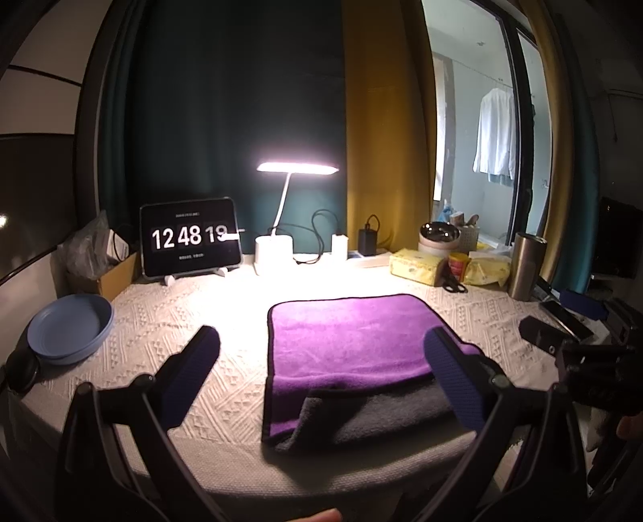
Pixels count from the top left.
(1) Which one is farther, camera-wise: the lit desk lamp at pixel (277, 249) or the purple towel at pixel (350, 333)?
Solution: Comparing how far the lit desk lamp at pixel (277, 249) and the purple towel at pixel (350, 333) are from the camera, the farther is the lit desk lamp.
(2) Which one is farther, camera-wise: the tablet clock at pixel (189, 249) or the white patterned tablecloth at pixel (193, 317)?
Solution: Comparing how far the tablet clock at pixel (189, 249) and the white patterned tablecloth at pixel (193, 317) are from the camera, the farther is the tablet clock.
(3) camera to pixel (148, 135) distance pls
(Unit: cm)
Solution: The range from the camera to pixel (148, 135) is 46.5 cm.
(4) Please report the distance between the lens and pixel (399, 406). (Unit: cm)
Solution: Looking through the camera, pixel (399, 406) is about 21.7 cm away.
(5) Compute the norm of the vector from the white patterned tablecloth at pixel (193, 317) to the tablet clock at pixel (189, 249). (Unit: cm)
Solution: In the real scene, the white patterned tablecloth at pixel (193, 317) and the tablet clock at pixel (189, 249) are separated by 21.1 cm, point to point.
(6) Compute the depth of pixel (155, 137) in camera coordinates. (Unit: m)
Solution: Pixel (155, 137) appears at a camera distance of 0.476 m.
